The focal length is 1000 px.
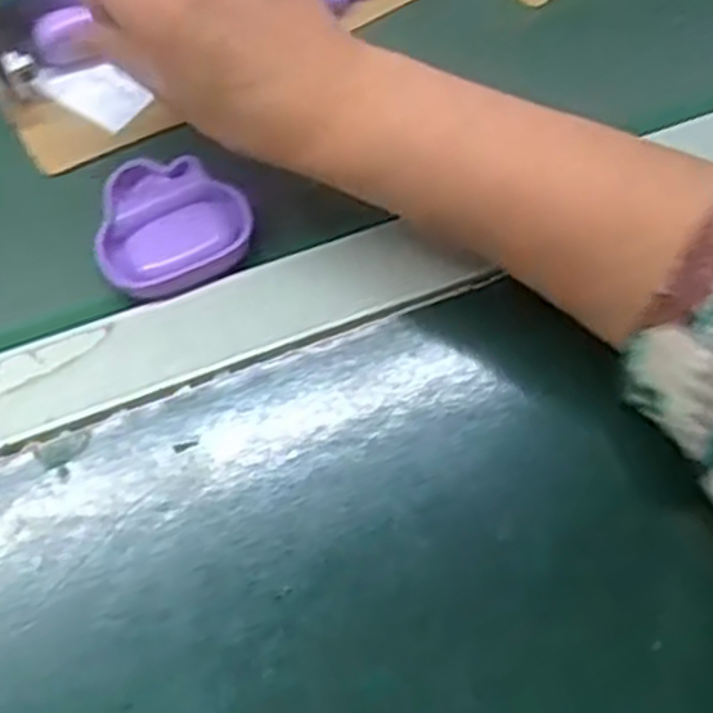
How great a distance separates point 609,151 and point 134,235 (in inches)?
7.77

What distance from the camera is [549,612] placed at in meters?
0.375

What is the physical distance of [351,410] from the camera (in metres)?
0.399

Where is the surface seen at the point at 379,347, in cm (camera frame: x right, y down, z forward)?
(1.0, -0.5, 40.8)

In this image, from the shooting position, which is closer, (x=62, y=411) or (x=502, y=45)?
(x=62, y=411)

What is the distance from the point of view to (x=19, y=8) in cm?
45.7

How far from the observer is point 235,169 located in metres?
0.425

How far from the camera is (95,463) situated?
1.271 feet

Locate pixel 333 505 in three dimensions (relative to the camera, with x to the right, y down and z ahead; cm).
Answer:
(-0.8, 5.5, 38.5)

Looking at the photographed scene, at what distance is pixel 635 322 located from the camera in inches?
14.27

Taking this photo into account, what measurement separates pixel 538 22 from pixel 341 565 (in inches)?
11.32

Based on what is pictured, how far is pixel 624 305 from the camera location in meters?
0.361

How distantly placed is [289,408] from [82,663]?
113mm

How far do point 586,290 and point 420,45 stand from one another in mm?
216

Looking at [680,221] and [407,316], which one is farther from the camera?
[407,316]

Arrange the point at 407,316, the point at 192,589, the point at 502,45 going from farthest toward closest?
the point at 502,45, the point at 407,316, the point at 192,589

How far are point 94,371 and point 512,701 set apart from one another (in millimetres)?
198

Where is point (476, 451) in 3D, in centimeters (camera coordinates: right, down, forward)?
(4.7, 3.6, 39.2)

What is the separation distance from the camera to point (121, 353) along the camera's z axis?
403 mm

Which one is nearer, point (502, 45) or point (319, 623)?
point (319, 623)

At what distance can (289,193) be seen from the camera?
16.43 inches

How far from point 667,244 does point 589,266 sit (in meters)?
0.030

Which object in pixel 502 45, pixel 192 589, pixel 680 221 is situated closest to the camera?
pixel 680 221
